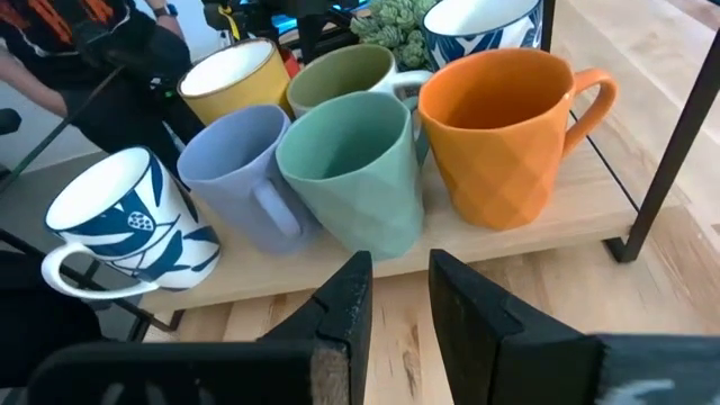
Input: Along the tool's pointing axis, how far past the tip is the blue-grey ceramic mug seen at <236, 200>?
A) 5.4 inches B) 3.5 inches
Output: A
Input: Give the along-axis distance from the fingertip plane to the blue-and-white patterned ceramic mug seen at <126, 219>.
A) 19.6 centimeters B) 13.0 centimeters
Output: B
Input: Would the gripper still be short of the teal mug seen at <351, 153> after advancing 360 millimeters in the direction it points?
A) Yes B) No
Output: B
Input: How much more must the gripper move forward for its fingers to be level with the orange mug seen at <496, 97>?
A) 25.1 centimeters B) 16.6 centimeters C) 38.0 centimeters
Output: B
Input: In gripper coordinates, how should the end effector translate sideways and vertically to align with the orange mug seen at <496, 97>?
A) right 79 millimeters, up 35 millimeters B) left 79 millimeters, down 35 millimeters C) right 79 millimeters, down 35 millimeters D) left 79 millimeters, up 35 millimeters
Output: A
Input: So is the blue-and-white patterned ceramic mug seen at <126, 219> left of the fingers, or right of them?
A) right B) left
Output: B
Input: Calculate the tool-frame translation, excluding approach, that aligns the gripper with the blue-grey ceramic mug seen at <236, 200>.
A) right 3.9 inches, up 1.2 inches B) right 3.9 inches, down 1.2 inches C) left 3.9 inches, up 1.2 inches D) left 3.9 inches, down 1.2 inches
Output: D
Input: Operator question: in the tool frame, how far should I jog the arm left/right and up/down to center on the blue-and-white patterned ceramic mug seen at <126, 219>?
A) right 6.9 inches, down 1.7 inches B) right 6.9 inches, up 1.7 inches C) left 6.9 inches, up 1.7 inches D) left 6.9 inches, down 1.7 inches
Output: D
